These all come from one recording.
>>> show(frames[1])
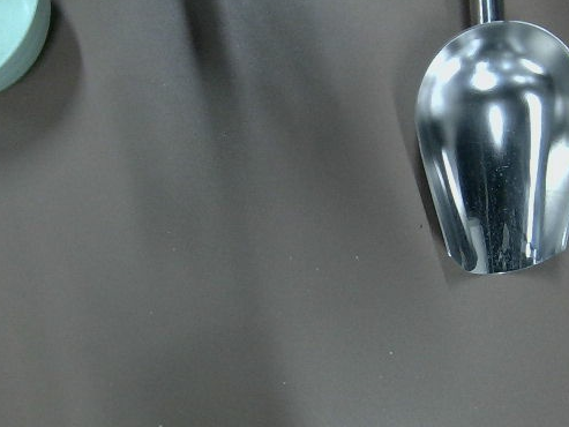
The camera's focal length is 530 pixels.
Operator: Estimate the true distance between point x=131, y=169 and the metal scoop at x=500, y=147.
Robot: 234 mm
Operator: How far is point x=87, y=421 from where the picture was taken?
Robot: Close to 342 mm.
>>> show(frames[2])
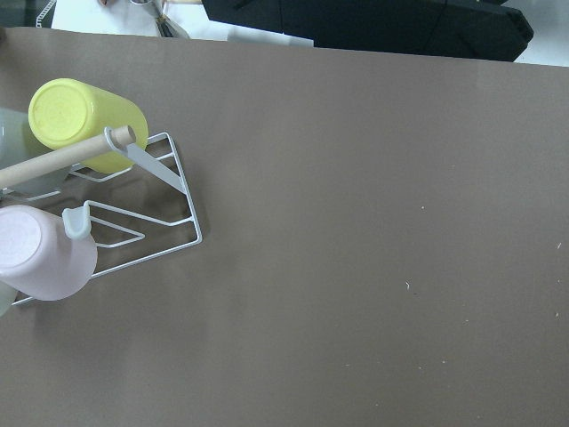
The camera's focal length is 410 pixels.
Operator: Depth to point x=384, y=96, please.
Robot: 471 mm.
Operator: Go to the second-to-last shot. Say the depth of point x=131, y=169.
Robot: Close to 360 mm.
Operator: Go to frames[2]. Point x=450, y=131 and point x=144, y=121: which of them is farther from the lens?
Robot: Point x=450, y=131 is more distant.
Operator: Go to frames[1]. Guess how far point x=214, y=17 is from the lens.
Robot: 370 mm.
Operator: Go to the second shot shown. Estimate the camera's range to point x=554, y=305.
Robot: 429 mm or so.
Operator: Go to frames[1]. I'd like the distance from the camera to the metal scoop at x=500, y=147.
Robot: 318 mm, roughly.
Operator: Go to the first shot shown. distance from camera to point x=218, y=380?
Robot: It's 340 mm away.
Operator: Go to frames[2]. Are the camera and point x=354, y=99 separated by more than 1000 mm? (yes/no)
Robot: No.
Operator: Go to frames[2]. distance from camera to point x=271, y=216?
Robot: The camera is 460 mm from point x=271, y=216.
